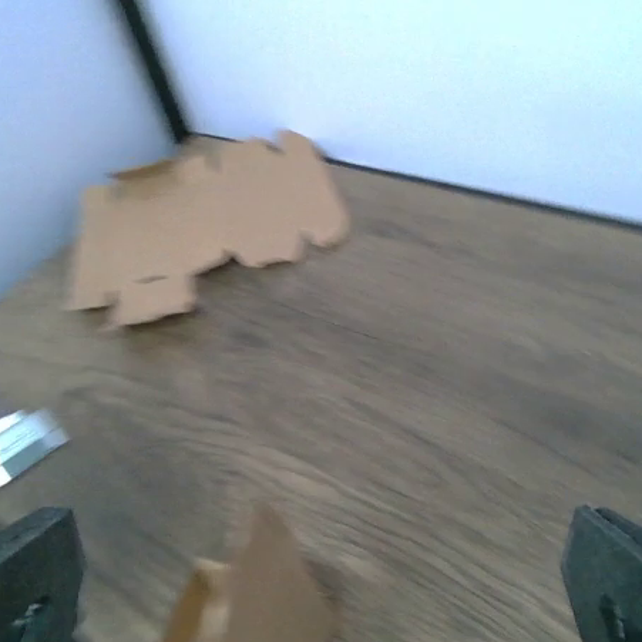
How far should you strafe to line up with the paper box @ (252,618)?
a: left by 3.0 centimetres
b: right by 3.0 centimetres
a
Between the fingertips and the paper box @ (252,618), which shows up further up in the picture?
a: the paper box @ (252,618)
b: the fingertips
b
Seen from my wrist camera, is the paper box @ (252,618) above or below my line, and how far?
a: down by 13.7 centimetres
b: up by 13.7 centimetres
a
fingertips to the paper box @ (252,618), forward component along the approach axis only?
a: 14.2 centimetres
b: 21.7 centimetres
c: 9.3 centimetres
c
